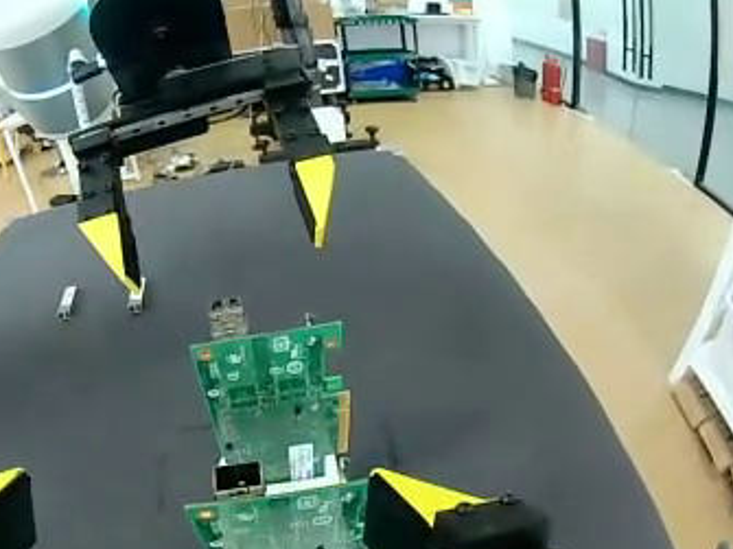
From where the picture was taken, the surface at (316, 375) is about 21 centimeters away.
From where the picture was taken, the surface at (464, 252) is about 51 centimeters away.
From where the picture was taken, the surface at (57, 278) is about 47 centimeters away.
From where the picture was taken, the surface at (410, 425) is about 32 centimeters away.
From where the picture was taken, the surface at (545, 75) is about 396 centimeters away.
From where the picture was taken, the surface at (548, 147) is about 297 centimeters away.
